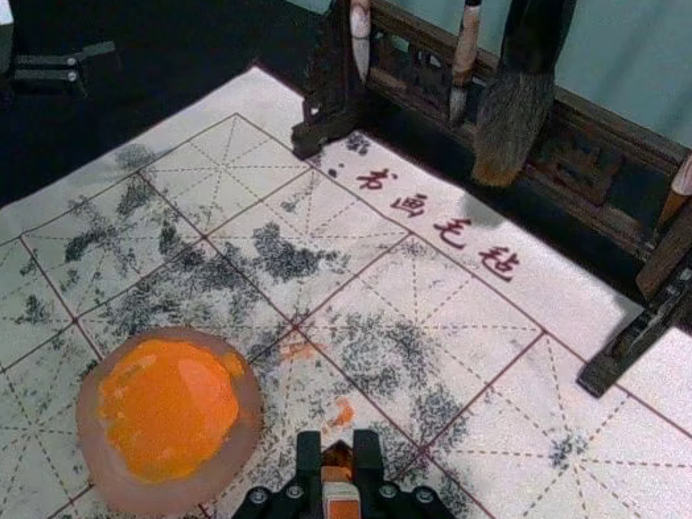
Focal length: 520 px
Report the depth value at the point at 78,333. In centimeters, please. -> I'd say 30.8 centimeters.
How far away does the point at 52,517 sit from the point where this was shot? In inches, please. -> Somewhere near 9.5 inches.
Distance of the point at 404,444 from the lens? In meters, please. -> Looks like 0.256 meters.
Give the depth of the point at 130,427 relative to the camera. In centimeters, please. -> Approximately 25.3 centimeters.
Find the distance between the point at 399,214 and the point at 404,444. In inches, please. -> 6.1 inches or so.
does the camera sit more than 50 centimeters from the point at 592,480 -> No.
